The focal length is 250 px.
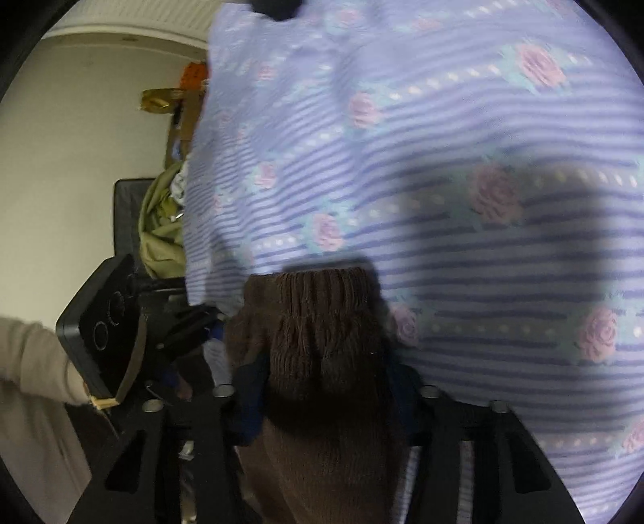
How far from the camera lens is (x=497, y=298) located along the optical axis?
0.068 m

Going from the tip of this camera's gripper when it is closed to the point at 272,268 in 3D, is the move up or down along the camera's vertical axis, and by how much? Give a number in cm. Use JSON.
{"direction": "up", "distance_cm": 4.1}

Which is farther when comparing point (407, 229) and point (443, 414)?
point (407, 229)

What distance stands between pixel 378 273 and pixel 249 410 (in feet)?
0.247

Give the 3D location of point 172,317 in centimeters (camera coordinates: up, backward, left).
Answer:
(-3.4, -17.0, 12.3)

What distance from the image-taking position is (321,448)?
8.8 cm

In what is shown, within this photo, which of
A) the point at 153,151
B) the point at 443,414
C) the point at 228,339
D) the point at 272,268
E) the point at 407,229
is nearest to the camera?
the point at 443,414

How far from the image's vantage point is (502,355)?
6.8cm

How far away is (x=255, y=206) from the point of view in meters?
0.174

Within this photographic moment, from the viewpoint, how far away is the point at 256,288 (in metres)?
0.129

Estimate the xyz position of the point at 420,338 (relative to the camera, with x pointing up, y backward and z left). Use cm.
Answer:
(-2.6, -9.4, -3.9)

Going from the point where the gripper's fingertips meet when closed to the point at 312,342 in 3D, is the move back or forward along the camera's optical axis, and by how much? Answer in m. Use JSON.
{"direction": "back", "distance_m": 0.029}

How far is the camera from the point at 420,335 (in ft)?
0.308

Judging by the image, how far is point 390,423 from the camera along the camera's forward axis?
93 millimetres

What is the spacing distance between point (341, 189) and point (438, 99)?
61 mm

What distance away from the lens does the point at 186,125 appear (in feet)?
4.247

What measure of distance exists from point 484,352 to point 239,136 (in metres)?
0.227

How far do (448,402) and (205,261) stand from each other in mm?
272

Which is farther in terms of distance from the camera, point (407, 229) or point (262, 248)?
point (262, 248)

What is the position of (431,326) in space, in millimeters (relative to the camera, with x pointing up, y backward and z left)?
(-20, -89, -42)

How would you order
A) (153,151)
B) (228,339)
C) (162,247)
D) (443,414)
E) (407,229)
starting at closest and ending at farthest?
(443,414) < (407,229) < (228,339) < (162,247) < (153,151)

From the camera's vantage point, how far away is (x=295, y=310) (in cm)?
10.8

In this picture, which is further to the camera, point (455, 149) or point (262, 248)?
point (262, 248)

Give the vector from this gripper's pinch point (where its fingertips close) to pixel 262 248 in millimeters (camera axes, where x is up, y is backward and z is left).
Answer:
(56, -39, 45)

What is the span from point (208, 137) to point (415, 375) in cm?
30.8

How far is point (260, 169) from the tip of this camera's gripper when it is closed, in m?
0.127

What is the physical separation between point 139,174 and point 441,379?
2084mm
